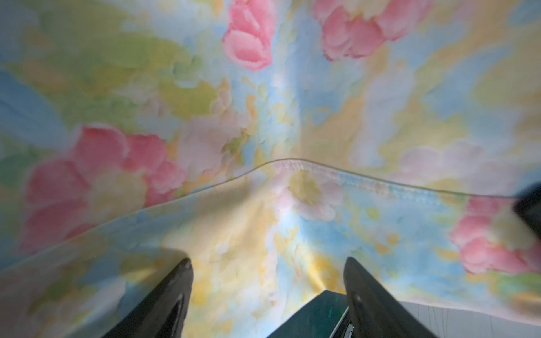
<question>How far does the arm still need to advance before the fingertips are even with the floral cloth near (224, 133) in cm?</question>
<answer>about 2.4cm</answer>
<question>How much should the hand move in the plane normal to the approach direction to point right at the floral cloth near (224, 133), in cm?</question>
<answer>left by 1.9cm; up by 6.0cm</answer>
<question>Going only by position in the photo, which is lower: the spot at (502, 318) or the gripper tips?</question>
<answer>the spot at (502, 318)</answer>
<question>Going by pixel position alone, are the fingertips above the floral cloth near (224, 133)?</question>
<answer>no</answer>
